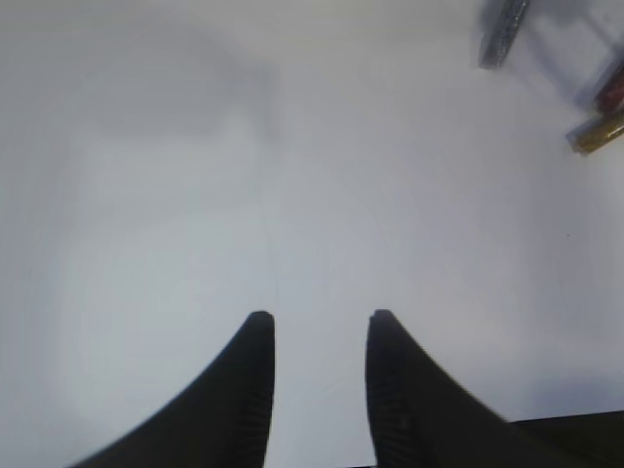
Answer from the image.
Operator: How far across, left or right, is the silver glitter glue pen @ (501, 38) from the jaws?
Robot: right by 0.118 m
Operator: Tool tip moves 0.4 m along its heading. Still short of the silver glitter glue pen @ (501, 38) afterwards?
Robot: no
